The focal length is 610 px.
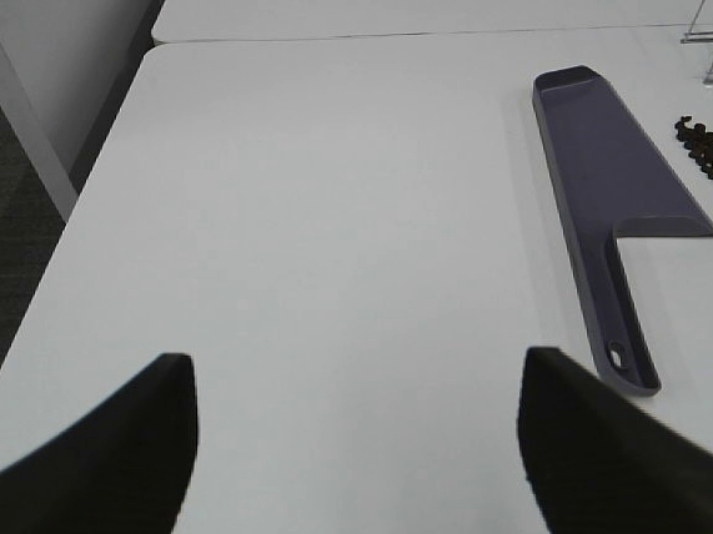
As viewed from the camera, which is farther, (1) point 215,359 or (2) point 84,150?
(2) point 84,150

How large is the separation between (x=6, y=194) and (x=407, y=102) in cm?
154.3

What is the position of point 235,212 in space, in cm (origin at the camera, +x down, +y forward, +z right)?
(-4.5, 50.5, -10.0)

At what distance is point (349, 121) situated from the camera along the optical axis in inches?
22.69

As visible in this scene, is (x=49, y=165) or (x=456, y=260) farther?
(x=49, y=165)

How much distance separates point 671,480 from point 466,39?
648 millimetres

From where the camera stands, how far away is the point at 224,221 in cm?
49.9

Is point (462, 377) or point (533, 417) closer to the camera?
point (533, 417)

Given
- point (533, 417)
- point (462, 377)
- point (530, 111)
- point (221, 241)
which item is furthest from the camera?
point (530, 111)

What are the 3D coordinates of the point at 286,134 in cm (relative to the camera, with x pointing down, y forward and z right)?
(-12.4, 56.8, -6.5)

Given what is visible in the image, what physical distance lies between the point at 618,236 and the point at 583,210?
3.4 centimetres

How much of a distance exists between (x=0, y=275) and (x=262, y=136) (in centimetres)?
128.1

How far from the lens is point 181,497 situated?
115 millimetres

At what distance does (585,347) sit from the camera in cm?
41.3

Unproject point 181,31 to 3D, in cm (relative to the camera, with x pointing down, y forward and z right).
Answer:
(-27.0, 69.5, -20.0)

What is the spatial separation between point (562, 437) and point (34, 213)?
1.832 m

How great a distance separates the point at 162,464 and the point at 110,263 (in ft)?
1.333

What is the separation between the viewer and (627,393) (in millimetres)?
389

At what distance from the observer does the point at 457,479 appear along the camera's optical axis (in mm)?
360

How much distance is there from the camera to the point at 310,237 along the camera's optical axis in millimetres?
485

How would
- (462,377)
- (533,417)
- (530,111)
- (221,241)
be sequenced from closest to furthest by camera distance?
(533,417)
(462,377)
(221,241)
(530,111)

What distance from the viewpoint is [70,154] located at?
614 mm

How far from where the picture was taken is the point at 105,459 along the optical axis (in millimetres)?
82
